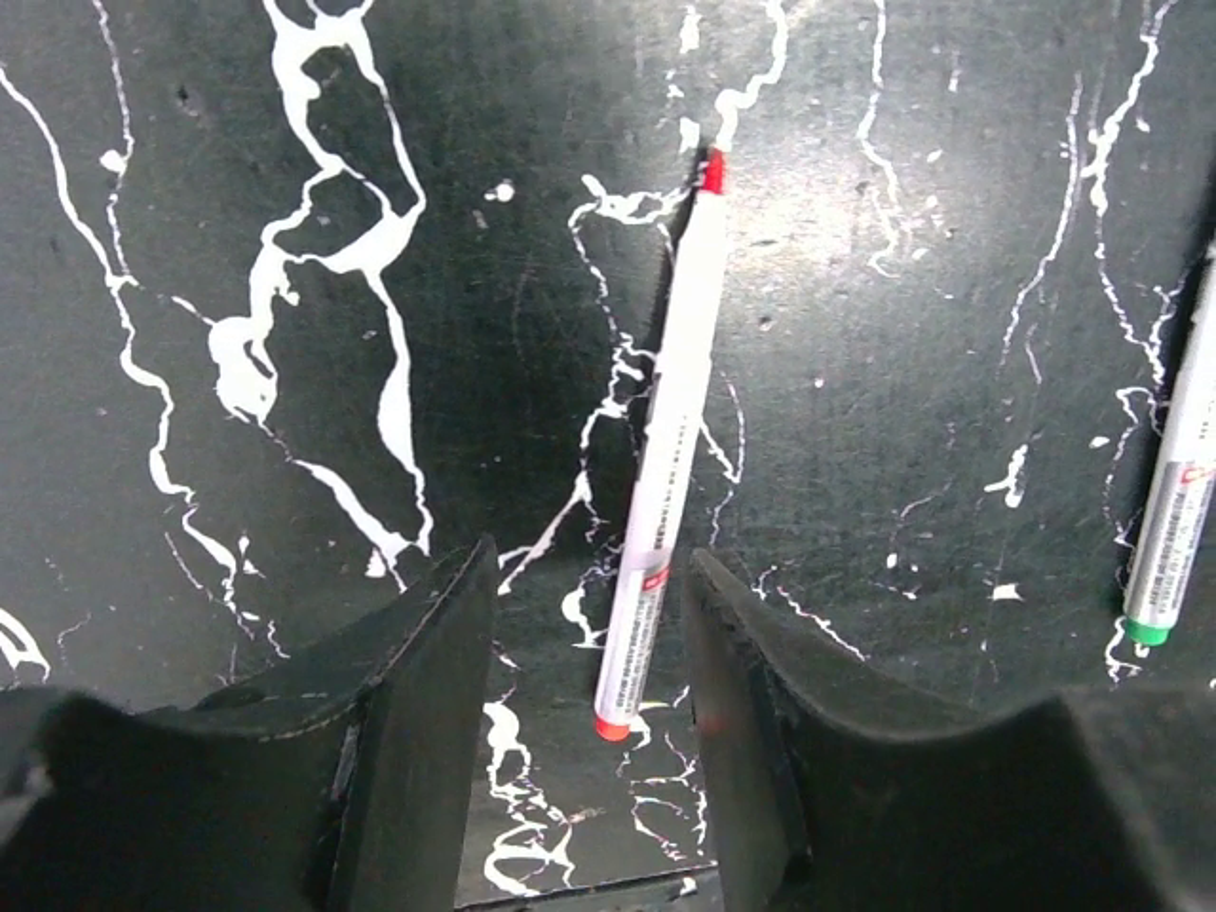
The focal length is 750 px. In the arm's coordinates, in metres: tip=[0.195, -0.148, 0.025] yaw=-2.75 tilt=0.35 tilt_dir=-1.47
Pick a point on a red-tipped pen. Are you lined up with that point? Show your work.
Red-tipped pen: pixel (656, 474)
Going straight down, the gripper lands at: (580, 521)
Offset right in the image ≈ 0.014 m
Offset up in the image ≈ 0.017 m
Image right, in the arm's axes = (cos(yaw), sin(yaw)) = (cos(-2.75), sin(-2.75)) = (-0.924, -0.382)
Image up, in the arm's axes = (-sin(yaw), cos(yaw)) = (0.382, -0.924)
Move = offset right × image right + offset up × image up = 0.014 × (-0.924, -0.382) + 0.017 × (0.382, -0.924) = (-0.006, -0.021) m
Target = tip + move = (0.195, -0.148) + (-0.006, -0.021) = (0.189, -0.169) m
Length of the move = √((-0.006)² + (-0.021)²) = 0.022 m
Lined up (within 0.02 m)? 0.022 ≥ 0.02, so no
